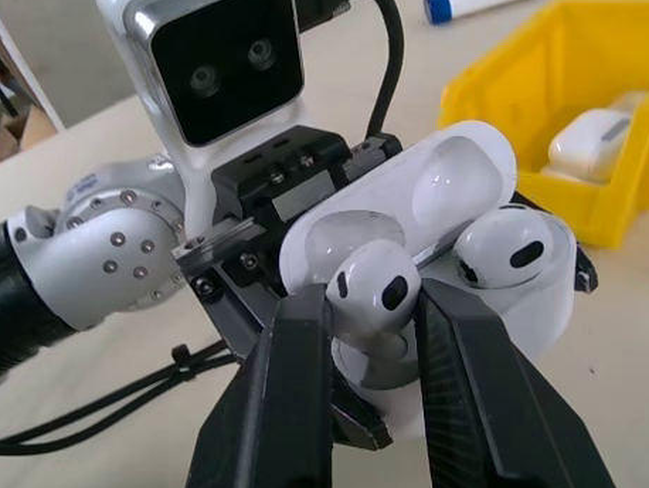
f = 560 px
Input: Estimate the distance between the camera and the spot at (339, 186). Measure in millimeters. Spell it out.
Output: One hundred ninety millimetres.
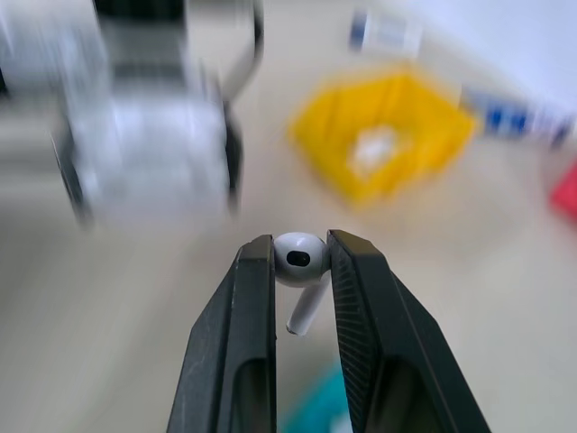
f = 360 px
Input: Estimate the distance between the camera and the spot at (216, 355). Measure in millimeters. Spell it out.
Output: Sixty millimetres.
